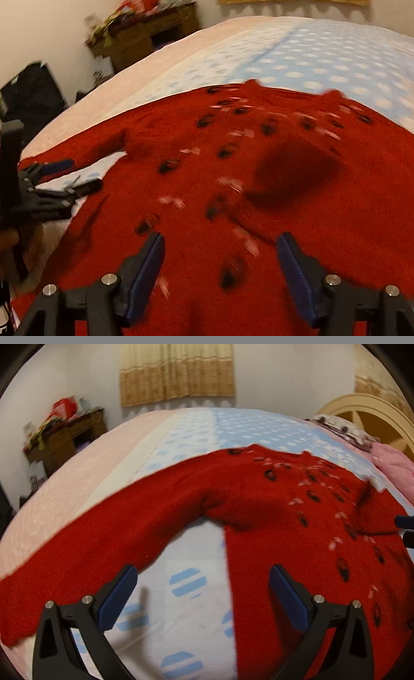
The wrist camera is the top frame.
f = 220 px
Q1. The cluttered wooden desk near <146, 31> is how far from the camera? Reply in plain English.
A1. 1771 millimeters from the camera.

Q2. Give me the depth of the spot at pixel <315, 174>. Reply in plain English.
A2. Estimated at 188 millimeters.

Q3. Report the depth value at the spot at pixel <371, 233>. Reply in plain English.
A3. About 136 millimeters from the camera.

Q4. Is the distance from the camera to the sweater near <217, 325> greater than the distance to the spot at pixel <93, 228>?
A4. no

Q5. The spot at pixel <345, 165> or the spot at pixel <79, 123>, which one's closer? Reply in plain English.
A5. Looks like the spot at pixel <345, 165>.

